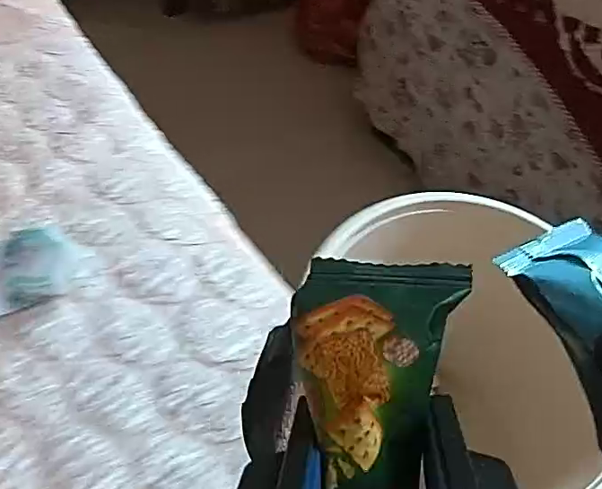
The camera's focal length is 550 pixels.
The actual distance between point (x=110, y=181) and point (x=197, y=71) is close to 96 cm.
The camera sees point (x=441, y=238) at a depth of 45 cm.
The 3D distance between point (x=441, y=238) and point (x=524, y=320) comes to 12 cm.
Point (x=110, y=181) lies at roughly 30 cm from the camera.
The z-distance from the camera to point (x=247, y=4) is 134 cm.
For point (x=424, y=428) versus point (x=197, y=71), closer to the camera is point (x=424, y=428).
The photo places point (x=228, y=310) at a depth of 25 cm.
